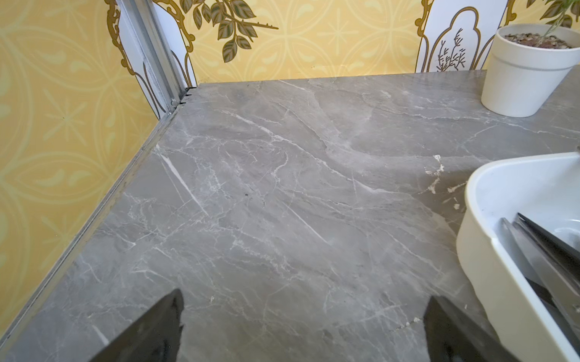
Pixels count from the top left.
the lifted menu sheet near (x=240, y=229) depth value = Lifted menu sheet not visible.
the storage box near (x=487, y=245) camera depth = 6.0in.
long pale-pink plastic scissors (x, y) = Not found.
